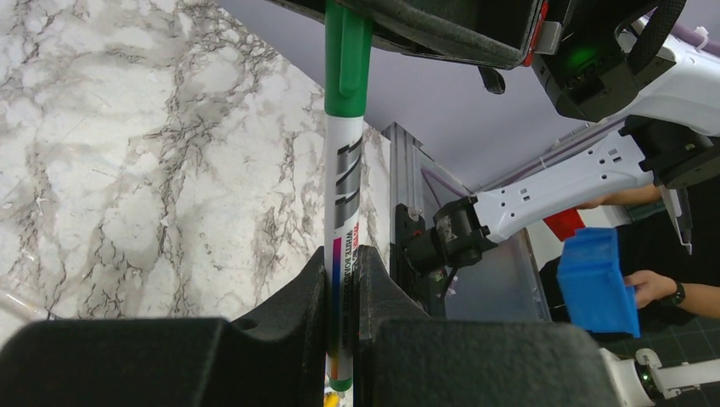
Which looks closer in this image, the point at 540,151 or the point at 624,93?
the point at 624,93

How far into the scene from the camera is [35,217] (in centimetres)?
27.9

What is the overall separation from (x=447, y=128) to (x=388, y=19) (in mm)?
730

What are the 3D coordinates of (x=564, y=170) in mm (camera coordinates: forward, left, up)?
(443, -243, 46)

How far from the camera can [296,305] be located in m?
0.086

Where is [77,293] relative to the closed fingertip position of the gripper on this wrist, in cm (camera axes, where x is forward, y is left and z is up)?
(12.7, 20.9, -4.7)

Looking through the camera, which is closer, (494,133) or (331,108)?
(331,108)

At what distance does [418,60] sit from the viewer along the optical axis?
2.154 ft

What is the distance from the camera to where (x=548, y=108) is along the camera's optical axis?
72.8 centimetres

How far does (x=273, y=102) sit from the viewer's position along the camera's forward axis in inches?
21.26

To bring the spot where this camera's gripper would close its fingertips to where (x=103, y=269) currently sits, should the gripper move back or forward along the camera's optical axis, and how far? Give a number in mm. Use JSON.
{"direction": "forward", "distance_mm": 145}

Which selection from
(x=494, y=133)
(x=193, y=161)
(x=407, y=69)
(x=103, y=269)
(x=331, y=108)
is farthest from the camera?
(x=494, y=133)

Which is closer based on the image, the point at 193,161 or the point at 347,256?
the point at 347,256

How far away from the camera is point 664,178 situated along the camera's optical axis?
38.7cm

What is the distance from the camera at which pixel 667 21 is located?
196mm

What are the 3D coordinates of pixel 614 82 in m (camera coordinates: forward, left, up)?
(0.216, -0.149, 0.074)

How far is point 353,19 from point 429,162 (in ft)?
2.467

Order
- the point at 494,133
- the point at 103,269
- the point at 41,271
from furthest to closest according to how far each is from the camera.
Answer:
the point at 494,133
the point at 103,269
the point at 41,271

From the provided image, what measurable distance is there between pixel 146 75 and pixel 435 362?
0.476 meters

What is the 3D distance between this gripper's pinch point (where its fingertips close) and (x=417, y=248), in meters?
0.431

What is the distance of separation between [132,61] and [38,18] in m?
0.079

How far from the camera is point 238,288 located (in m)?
0.371

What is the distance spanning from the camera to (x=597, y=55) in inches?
8.16

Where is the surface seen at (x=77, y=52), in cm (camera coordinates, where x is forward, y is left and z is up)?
(36.0, 28.3, 15.4)

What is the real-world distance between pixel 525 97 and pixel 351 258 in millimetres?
717

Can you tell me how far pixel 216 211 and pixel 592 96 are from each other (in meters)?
0.350

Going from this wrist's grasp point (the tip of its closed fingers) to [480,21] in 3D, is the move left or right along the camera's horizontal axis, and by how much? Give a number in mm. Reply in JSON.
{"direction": "right", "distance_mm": 40}
